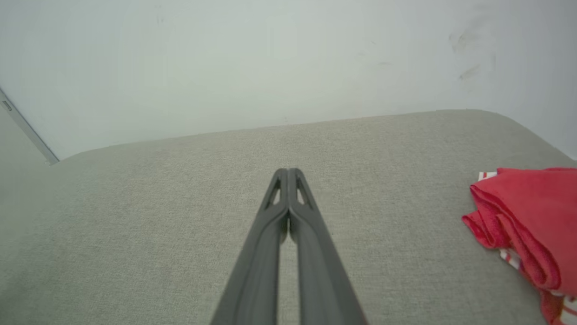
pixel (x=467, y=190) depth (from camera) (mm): 272
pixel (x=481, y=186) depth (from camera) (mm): 240
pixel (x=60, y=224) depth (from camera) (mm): 341
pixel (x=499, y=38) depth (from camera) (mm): 504
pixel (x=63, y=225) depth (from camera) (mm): 336
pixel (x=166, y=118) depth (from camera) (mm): 733
